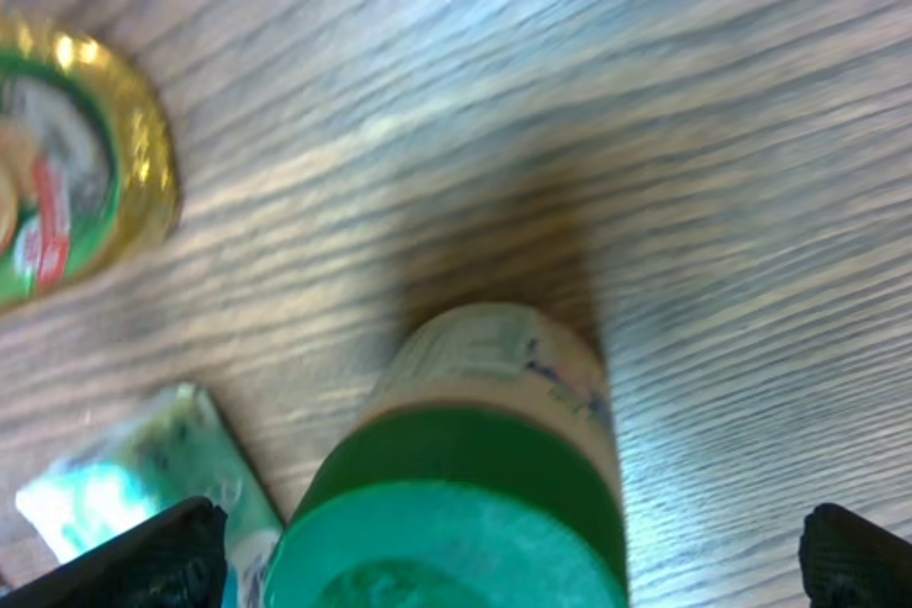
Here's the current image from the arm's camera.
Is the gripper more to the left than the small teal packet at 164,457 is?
Nope
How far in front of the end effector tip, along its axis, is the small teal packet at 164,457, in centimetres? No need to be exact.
Looks like 6 centimetres.
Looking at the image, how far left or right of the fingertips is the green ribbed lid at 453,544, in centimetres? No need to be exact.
Looks like 1 centimetre to the left.
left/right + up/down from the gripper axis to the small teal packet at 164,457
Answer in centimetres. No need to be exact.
Go 10 centimetres to the left and 3 centimetres down.
